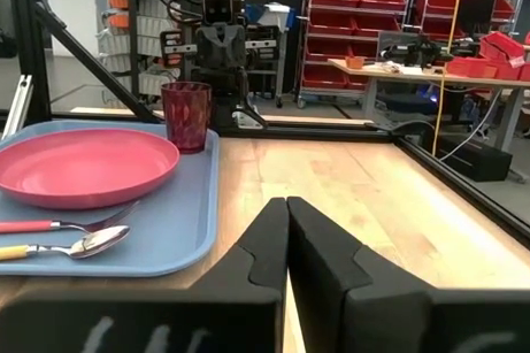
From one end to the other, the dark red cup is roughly 12.4 cm.
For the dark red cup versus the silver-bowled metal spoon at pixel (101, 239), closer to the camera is the silver-bowled metal spoon.
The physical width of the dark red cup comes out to 7.3 cm.
